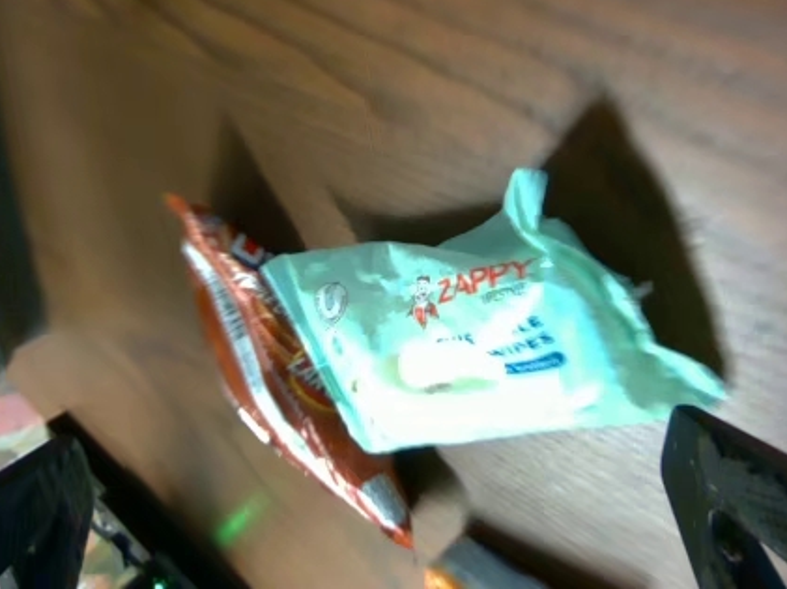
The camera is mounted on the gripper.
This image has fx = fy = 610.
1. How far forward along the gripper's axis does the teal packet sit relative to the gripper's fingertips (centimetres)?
Roughly 6.8 centimetres
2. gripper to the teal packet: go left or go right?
Right
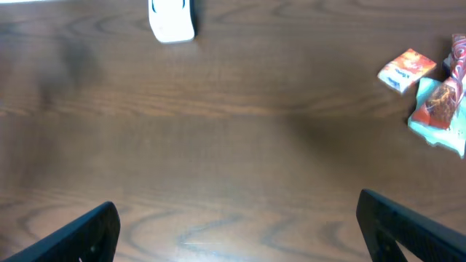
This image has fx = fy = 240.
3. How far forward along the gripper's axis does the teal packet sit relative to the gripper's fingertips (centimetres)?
Roughly 25.3 centimetres
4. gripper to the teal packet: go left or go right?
Right
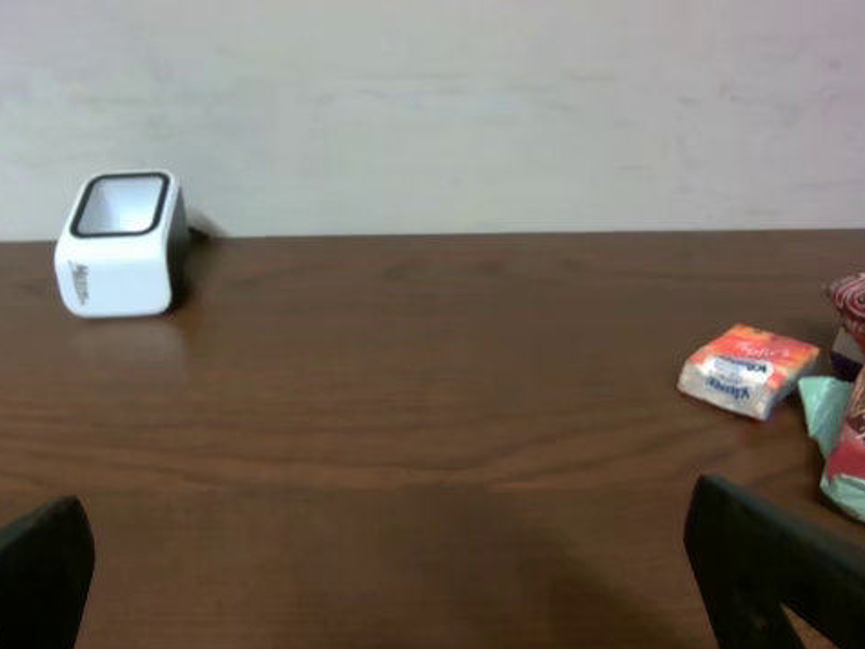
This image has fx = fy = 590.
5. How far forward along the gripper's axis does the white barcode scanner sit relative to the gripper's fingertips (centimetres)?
Roughly 36.0 centimetres
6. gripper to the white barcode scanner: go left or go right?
Left
